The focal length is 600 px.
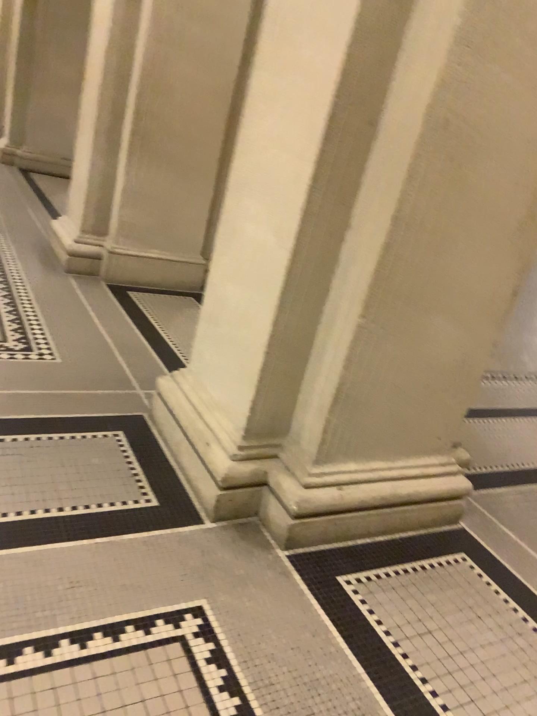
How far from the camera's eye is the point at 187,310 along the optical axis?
3.95 m

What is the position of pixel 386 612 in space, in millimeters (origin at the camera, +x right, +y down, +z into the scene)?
(354, 785, 1782)

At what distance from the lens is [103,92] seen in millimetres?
3818

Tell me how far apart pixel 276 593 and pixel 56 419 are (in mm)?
1115

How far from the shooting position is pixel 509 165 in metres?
1.84

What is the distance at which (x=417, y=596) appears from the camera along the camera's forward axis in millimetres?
1890

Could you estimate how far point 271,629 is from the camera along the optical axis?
63.7 inches

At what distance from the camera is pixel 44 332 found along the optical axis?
306cm

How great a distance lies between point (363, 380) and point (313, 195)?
23.8 inches

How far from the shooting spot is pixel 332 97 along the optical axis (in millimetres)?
1651

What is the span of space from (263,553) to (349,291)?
0.88 metres

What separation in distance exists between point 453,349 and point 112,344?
181cm

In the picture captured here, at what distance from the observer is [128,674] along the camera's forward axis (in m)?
1.38

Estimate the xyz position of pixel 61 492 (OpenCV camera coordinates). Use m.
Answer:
(-0.67, 0.46, 1.93)

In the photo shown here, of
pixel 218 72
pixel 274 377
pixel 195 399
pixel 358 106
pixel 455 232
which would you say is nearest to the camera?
pixel 358 106

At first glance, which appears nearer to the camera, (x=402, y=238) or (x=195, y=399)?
(x=402, y=238)

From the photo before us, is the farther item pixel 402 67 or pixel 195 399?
pixel 195 399

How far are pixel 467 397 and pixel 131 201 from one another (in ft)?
8.88

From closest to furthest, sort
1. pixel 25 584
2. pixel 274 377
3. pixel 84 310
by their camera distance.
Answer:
pixel 25 584
pixel 274 377
pixel 84 310

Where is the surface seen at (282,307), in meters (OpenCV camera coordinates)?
(0.05, -0.13, 1.87)

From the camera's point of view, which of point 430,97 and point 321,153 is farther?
point 321,153

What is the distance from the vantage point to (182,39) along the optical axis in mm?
3707

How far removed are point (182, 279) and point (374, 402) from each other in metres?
2.59
